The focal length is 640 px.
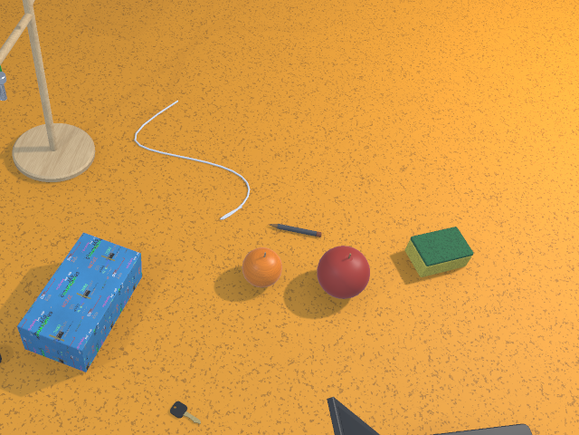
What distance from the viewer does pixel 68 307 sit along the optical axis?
84.9 centimetres

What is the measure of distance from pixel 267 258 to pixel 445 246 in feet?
1.006

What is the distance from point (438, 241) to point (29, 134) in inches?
28.47

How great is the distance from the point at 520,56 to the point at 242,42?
26.32 inches

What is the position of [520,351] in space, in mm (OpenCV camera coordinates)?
(360, 208, 993)

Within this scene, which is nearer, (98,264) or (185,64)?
(98,264)

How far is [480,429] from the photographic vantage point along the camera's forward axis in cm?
88.8

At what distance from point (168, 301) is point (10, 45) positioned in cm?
41.4

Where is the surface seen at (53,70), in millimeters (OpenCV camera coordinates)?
(-458, -286, 1235)

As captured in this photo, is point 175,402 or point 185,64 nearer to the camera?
point 175,402

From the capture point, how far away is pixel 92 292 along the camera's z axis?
0.869 meters

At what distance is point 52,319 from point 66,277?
2.61 inches

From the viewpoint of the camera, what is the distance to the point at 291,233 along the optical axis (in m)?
1.070

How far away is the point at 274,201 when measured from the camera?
43.66 inches

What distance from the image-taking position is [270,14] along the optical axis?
147.0cm

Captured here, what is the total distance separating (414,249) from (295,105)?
16.11 inches

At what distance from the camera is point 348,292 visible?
0.958 m

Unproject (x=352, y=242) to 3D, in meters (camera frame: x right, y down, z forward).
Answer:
(0.107, 0.042, 1.078)

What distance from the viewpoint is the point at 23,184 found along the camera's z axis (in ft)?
3.437

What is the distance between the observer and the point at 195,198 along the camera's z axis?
42.73 inches
